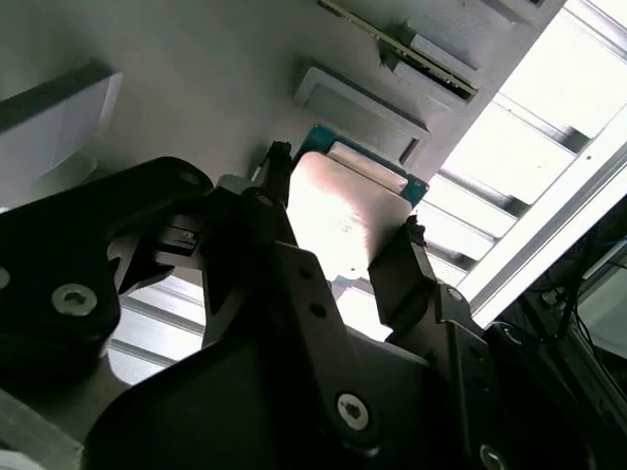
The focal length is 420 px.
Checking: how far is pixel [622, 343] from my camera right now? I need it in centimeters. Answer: 125.6 cm.
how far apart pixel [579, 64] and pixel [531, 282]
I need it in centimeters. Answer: 11.7 cm.
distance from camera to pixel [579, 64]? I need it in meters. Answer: 0.176 m.
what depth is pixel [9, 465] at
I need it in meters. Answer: 0.350 m.
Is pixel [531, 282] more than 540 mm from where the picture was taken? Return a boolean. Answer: False
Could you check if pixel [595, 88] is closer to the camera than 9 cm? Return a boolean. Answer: False
